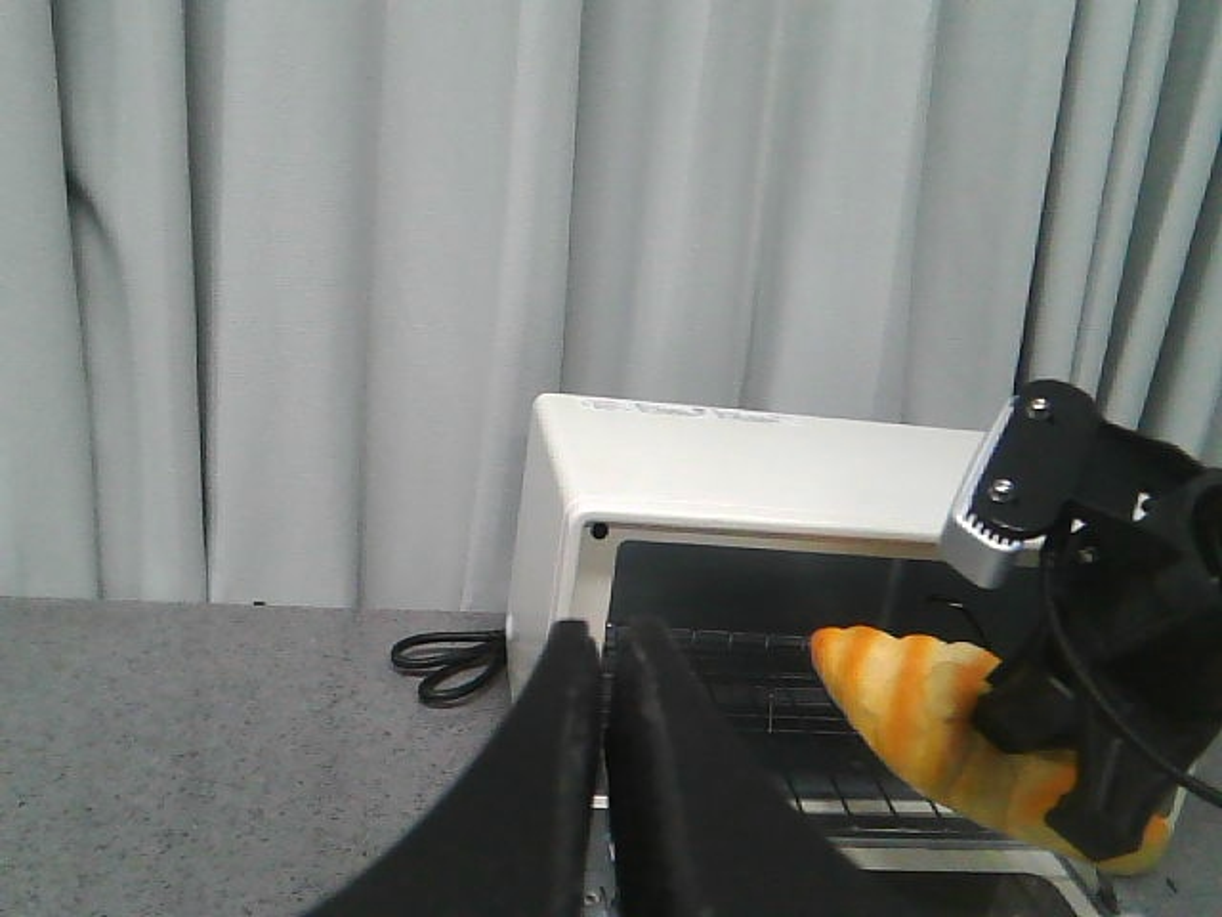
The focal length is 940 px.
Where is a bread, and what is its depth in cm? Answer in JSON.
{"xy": [905, 692], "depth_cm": 38.2}
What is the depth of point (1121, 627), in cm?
28.7
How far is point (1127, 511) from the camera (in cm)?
28.2
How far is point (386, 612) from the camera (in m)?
0.708
